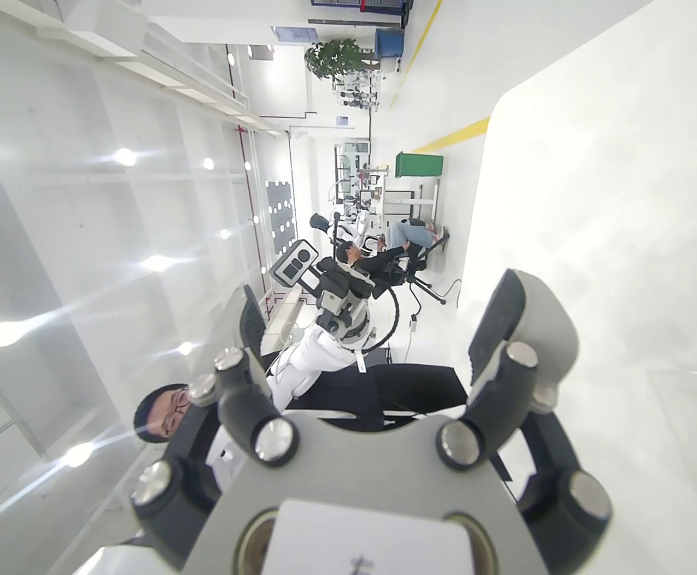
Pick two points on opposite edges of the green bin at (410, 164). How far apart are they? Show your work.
True span ≈ 47.5 cm
Opposite edges: (396, 164), (442, 164)
Span in pixels = 442 - 396 = 46 px
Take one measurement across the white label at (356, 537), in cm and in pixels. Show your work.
True span ≈ 3.5 cm
Opposite edges: (271, 537), (468, 537)
Span in pixels = 468 - 271 = 197 px
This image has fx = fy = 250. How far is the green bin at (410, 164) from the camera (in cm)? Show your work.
Distance = focal length · true span / span in pixels = 250 · 47.5 / 46 = 258.2 cm
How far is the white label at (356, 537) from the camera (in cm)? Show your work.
Distance = focal length · true span / span in pixels = 250 · 3.5 / 197 = 4.4 cm
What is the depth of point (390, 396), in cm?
87.0
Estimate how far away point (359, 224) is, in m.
2.859
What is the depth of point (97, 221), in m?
3.185
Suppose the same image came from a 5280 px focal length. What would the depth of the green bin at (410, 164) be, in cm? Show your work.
Distance = focal length · true span / span in pixels = 5280 · 47.5 / 46 = 5452.2 cm
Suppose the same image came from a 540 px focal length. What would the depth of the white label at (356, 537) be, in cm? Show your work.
Distance = focal length · true span / span in pixels = 540 · 3.5 / 197 = 9.6 cm
